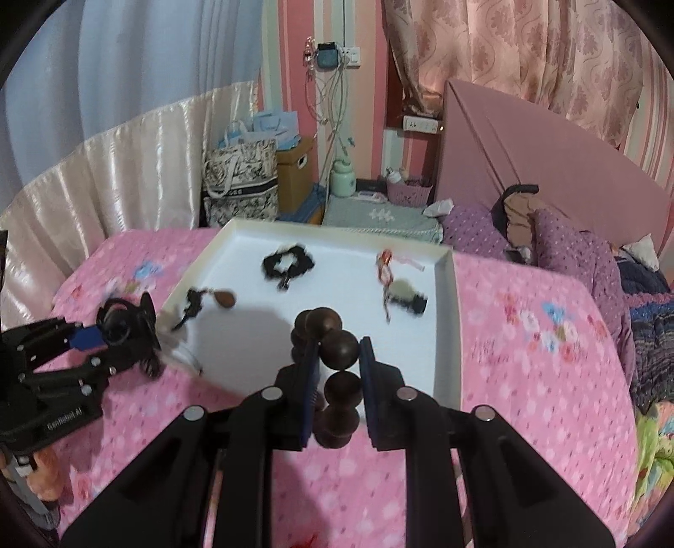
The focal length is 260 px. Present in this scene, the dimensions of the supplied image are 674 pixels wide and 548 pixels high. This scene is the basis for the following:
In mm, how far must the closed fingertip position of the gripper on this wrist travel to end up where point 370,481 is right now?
157

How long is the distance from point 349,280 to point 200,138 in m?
0.652

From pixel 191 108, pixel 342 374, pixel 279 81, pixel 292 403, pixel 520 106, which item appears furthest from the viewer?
pixel 279 81

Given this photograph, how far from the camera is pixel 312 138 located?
1065 millimetres

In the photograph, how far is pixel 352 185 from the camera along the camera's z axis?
3.819 feet

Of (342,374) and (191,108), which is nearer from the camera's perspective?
(342,374)

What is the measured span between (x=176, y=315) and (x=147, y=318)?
14.3cm

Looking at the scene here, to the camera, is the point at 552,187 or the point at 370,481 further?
the point at 552,187

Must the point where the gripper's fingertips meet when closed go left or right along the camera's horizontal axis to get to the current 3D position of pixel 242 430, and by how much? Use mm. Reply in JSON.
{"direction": "left", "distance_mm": 26}

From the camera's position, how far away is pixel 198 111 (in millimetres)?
549

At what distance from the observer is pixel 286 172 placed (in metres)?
0.933

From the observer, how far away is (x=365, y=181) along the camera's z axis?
1.174 meters

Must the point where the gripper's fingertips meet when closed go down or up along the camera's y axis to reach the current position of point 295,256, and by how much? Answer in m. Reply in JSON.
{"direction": "up", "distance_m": 0.065}

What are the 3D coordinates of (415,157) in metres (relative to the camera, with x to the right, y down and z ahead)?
(0.359, -0.553, 1.076)

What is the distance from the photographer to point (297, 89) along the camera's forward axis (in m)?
0.931

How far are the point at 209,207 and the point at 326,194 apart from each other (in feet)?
1.819

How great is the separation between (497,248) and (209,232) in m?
0.909

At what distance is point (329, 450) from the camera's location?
0.200 meters

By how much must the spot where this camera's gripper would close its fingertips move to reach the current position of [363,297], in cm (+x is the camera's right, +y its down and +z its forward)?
(3.1, -1.1, 19.7)

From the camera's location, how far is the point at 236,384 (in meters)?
0.244

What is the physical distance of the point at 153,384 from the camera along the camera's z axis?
231 millimetres

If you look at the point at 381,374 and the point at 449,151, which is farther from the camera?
the point at 449,151

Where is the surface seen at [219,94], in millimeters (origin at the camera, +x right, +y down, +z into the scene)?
(-435, -670, 706)

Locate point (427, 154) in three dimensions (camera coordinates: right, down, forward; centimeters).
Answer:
(41.4, -56.6, 105.1)

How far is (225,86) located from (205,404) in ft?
3.454

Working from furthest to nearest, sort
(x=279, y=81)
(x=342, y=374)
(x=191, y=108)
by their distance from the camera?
1. (x=279, y=81)
2. (x=191, y=108)
3. (x=342, y=374)

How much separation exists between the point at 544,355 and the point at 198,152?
0.903 meters
